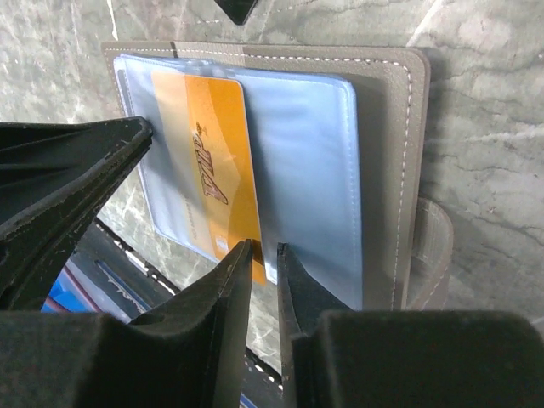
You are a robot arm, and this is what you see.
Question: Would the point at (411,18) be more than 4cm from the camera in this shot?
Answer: Yes

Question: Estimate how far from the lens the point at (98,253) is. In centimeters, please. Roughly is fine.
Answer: ~36cm

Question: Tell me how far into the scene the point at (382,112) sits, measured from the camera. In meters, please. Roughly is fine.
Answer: ~0.10m

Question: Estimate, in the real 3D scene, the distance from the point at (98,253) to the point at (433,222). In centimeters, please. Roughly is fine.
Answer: ~34cm

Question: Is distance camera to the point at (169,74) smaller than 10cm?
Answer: No

